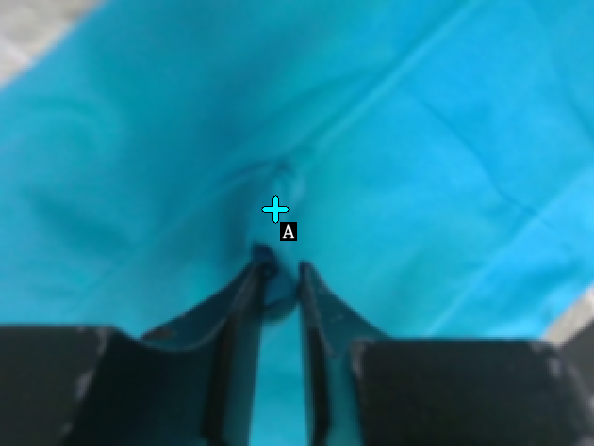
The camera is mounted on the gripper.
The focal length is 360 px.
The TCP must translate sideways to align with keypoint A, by 0.004 metres to the left.
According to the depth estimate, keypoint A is 0.164 metres from the camera.
